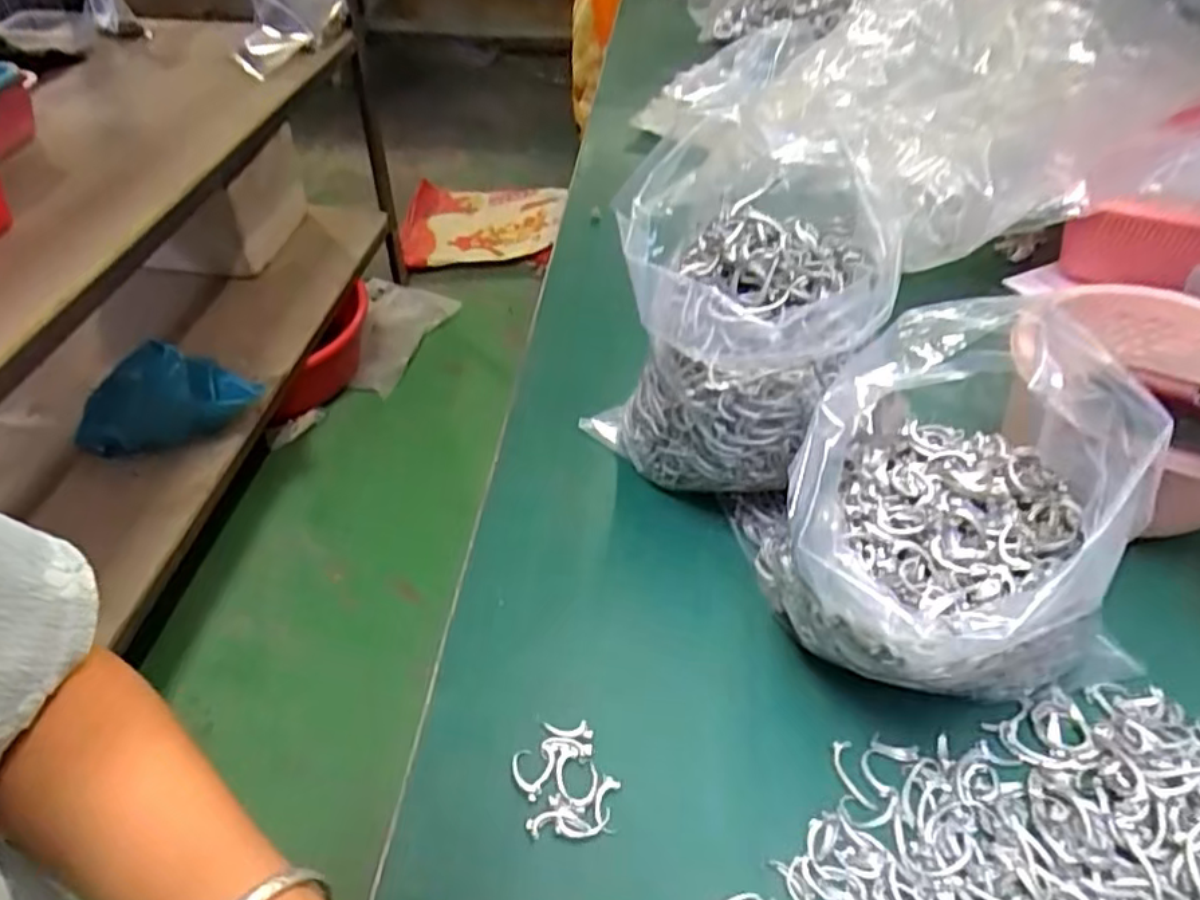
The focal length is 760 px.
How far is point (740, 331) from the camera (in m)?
0.34
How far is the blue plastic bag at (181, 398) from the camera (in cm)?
115.9
